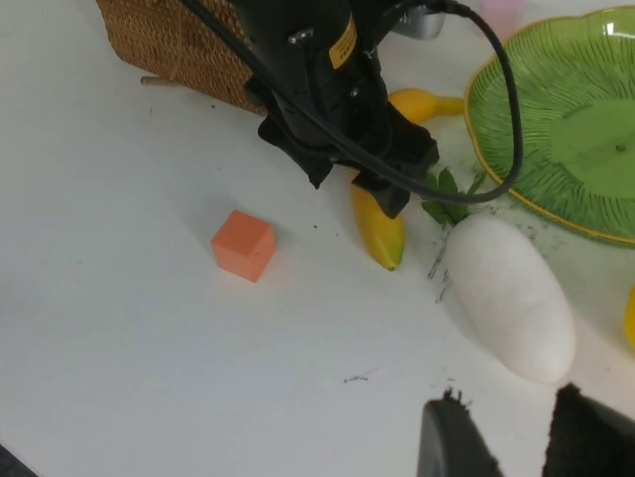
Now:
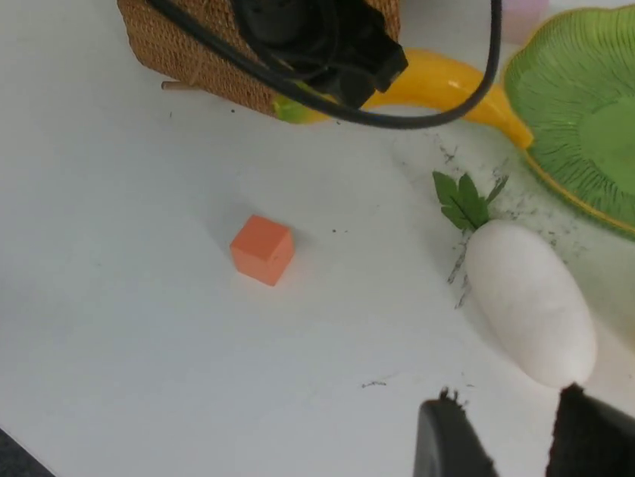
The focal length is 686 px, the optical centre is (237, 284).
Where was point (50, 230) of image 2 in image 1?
[30, 227]
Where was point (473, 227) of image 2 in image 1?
[453, 222]
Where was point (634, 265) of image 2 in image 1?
[612, 259]
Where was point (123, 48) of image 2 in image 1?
[103, 43]
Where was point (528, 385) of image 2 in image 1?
[509, 379]
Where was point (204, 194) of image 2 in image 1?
[185, 190]
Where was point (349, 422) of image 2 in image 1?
[331, 417]
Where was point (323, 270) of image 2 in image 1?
[304, 265]
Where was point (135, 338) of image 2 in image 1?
[116, 335]
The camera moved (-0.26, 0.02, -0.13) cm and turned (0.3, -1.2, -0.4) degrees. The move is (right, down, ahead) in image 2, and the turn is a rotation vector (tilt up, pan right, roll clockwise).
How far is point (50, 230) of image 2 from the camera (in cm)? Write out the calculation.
Same point in image 1: (30, 227)
Lens distortion: small
Corrected for the turn = (30, 227) rotated by (-0.3, 1.2, 0.4) degrees = (46, 230)
Parallax in x = 46 - 50 = -4 px, too small to triangulate
Depth ≈ 62.4 cm
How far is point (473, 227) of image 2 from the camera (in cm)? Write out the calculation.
Same point in image 1: (453, 222)
Lens distortion: small
Corrected for the turn = (453, 222) rotated by (-0.3, 1.2, 0.4) degrees = (469, 227)
Parallax in x = 469 - 473 = -4 px, too small to triangulate
Depth ≈ 50.7 cm
